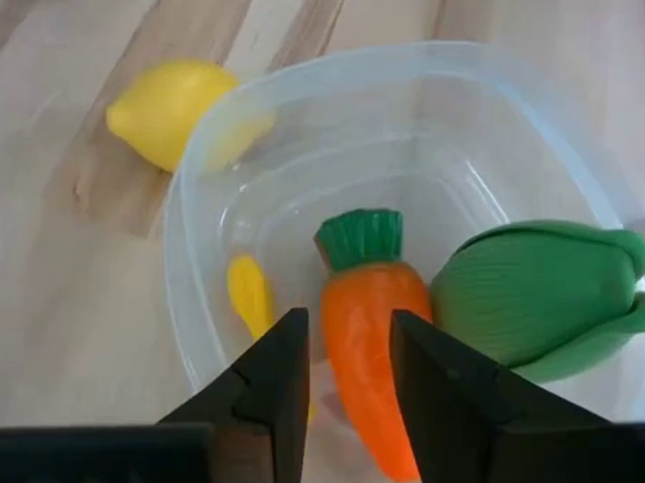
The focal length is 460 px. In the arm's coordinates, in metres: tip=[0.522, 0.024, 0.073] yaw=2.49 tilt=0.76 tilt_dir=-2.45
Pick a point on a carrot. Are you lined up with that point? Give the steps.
Carrot: at (370, 349)
Spot straight below the gripper: (304, 367)
Error right in the image ~ 0.016 m
Error up in the image ~ 0.002 m
Image right, in the arm's axes = (cos(yaw), sin(yaw)) = (cos(2.49), sin(2.49)) = (-0.795, 0.606)
Image up, in the arm's axes = (-sin(yaw), cos(yaw)) = (-0.606, -0.795)
Move = error right * image right + error up * image up = 0.016 * (-0.795, 0.606) + 0.002 * (-0.606, -0.795) = (-0.014, 0.008) m
New position = tip + move = (0.522, 0.024) + (-0.014, 0.008) = (0.508, 0.032) m
Length of the move = sqrt((-0.014)**2 + 0.008**2) = 0.016 m
Lined up (within 0.02 m)? 0.016 < 0.02, so yes
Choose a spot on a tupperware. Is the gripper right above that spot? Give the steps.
Tupperware: at (433, 182)
Spot straight below the gripper: (304, 367)
Error right in the image ~ 0.061 m
Error up in the image ~ 0.088 m
Image right, in the arm's axes = (cos(yaw), sin(yaw)) = (cos(2.49), sin(2.49)) = (-0.795, 0.606)
Image up, in the arm's axes = (-sin(yaw), cos(yaw)) = (-0.606, -0.795)
Move = error right * image right + error up * image up = 0.061 * (-0.795, 0.606) + 0.088 * (-0.606, -0.795) = (-0.102, -0.033) m
New position = tip + move = (0.522, 0.024) + (-0.102, -0.033) = (0.420, -0.009) m
Length of the move = sqrt((-0.102)**2 + (-0.033)**2) = 0.107 m
Lined up (within 0.02 m)? 0.107 >= 0.02, so no
